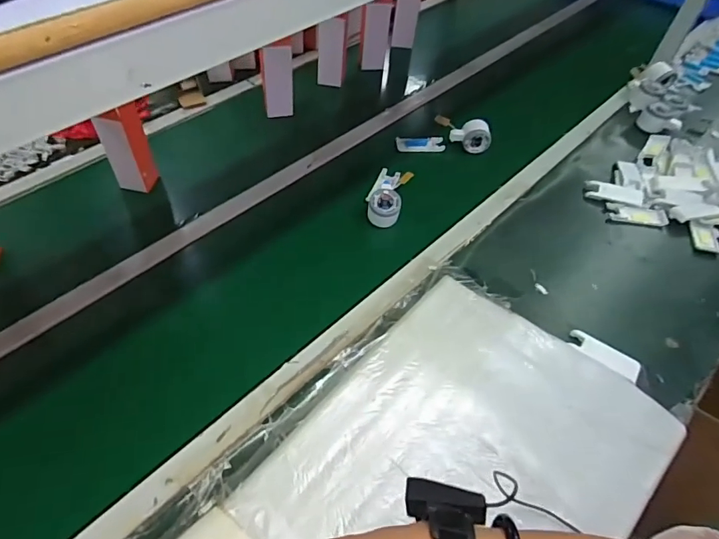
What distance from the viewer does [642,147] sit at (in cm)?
105.1

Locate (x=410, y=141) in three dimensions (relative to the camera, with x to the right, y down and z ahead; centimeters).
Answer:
(11.1, -28.6, 102.5)

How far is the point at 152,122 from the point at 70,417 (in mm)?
682

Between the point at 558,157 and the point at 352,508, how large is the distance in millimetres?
787

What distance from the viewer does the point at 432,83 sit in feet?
4.022

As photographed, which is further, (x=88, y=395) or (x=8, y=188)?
(x=8, y=188)

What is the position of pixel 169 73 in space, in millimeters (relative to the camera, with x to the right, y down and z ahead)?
(-121, -125, 278)

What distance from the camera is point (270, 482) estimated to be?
1.960 feet

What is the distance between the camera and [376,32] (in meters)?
1.162

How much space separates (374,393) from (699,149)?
2.810ft

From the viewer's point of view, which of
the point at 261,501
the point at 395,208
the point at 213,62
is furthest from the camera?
the point at 395,208

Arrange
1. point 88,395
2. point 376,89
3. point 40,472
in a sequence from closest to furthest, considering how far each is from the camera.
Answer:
point 40,472
point 88,395
point 376,89

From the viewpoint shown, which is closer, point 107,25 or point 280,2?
point 107,25

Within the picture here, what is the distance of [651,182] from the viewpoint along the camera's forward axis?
965 millimetres

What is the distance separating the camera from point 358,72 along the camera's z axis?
1.211 m

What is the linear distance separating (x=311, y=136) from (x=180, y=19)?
3.068ft

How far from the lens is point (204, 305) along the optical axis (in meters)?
0.808

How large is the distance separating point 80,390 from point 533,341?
0.708 metres

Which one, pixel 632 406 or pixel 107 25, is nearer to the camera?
pixel 107 25

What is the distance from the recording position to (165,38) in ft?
0.871

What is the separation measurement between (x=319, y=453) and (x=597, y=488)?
0.361m

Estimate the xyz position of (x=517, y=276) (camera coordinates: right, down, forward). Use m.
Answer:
(0.273, 0.010, 0.837)

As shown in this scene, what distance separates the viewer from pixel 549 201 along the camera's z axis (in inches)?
36.79
